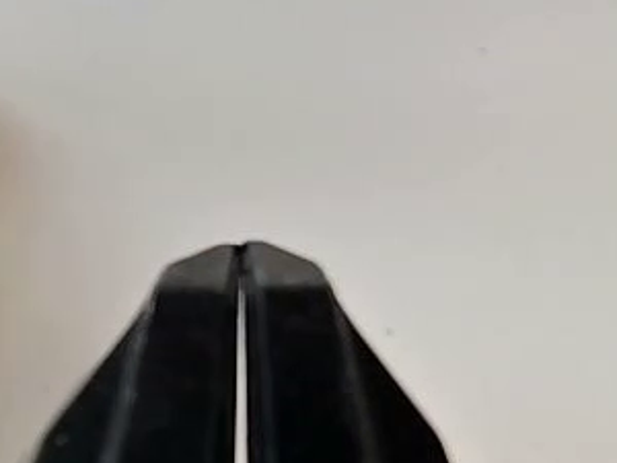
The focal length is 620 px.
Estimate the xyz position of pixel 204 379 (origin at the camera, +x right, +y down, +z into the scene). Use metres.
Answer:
(-0.011, 0.016, 0.065)

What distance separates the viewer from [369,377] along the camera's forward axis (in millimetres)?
69

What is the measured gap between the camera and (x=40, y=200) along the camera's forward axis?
5.06 inches

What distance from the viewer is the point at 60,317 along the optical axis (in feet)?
0.374

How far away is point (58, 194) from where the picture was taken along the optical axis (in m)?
0.130

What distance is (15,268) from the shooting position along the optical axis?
11.8 centimetres

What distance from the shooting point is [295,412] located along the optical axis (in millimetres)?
63

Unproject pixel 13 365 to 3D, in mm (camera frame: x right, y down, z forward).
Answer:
(-54, 24, 107)

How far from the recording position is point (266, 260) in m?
0.087

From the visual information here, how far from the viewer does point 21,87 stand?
14.6 cm

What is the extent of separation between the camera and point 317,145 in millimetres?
157

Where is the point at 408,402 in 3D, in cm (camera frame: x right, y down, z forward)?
(1.0, 1.8, 6.8)
